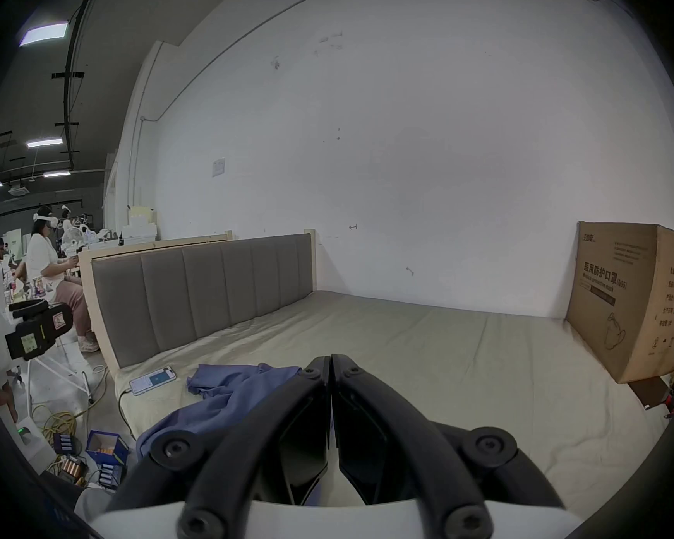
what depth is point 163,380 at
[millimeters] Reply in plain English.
About 449 mm from the camera.

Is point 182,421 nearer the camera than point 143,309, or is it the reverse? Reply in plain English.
Point 182,421 is closer to the camera.

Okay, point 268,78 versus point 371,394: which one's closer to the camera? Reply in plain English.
Point 371,394 sits closer.

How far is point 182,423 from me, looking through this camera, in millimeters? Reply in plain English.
Approximately 326 mm.

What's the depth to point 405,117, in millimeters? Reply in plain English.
961 mm from the camera.

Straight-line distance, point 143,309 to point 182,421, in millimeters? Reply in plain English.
That's roughly 396 mm.

